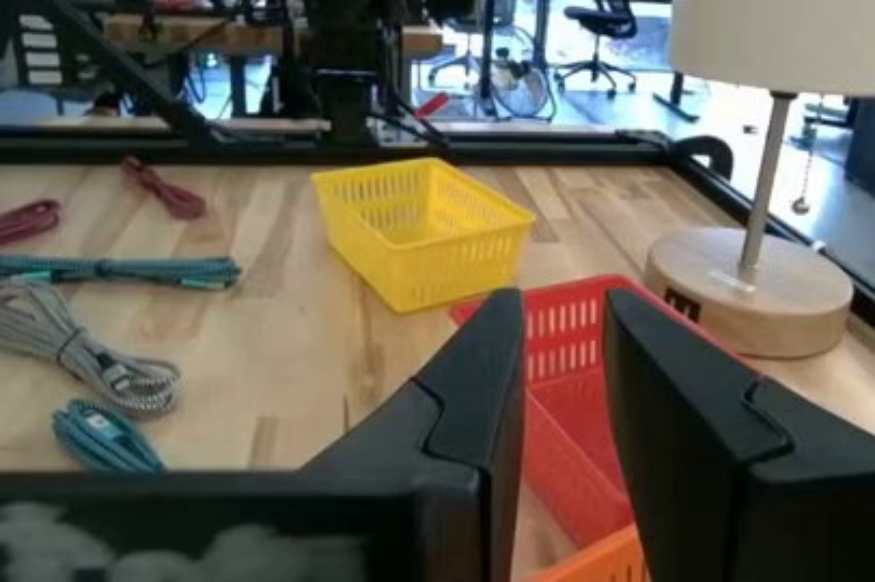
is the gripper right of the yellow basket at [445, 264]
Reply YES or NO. YES
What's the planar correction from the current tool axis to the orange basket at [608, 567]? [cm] It's 1.9 cm right and 12.3 cm down.
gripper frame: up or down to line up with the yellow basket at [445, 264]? It's down in the gripper's frame.
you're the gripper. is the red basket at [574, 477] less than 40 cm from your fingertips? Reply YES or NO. YES
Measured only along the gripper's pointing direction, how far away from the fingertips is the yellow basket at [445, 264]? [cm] That'd be 33.1 cm.
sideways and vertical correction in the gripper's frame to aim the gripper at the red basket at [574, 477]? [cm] It's 1.4 cm right and 14.2 cm down.
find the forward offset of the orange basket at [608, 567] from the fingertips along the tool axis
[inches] Something like 2.6 in.
